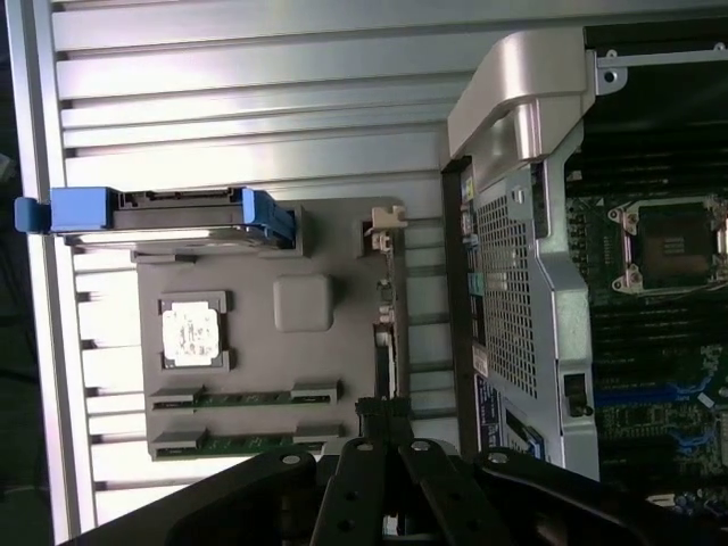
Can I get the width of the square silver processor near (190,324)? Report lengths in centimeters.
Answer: 4.4 centimeters
